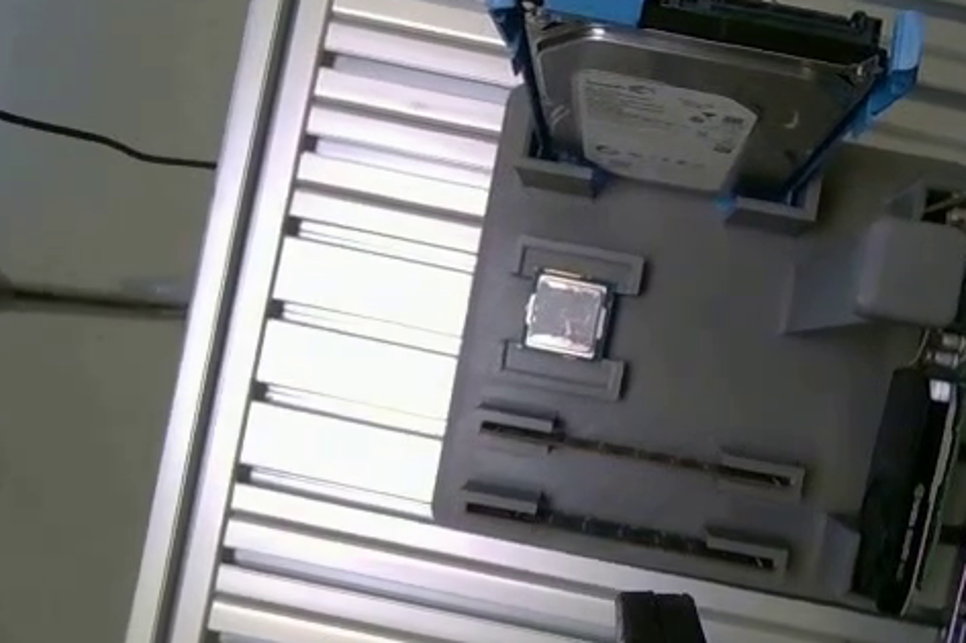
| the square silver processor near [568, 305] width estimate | 3.5 cm |
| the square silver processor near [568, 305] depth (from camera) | 35.5 cm |
